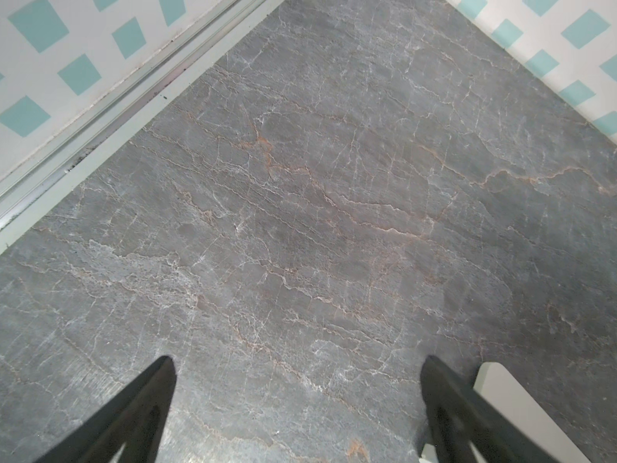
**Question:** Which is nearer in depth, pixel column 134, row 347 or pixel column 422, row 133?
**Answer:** pixel column 134, row 347

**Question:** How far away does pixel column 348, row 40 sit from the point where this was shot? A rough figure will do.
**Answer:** 11 inches

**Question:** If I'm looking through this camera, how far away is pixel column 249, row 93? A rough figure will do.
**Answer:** 10 inches

